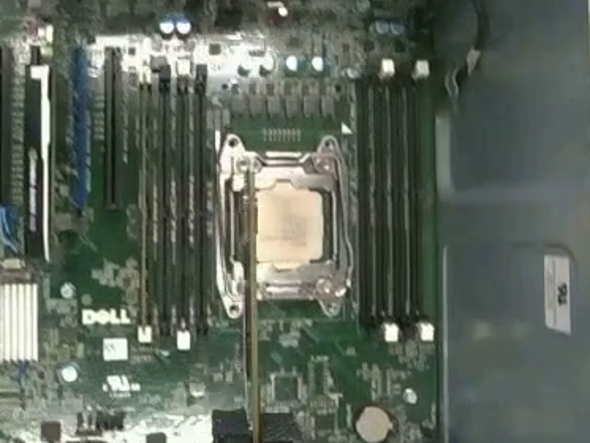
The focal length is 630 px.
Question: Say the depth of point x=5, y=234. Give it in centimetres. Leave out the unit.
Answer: 31.6

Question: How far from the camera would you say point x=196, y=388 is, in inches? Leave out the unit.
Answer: 13.9

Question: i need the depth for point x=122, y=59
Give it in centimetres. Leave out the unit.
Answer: 34.3

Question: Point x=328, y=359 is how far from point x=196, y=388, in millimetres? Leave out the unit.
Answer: 77

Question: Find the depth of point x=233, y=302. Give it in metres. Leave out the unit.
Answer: 0.355

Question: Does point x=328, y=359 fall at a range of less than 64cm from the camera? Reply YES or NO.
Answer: YES

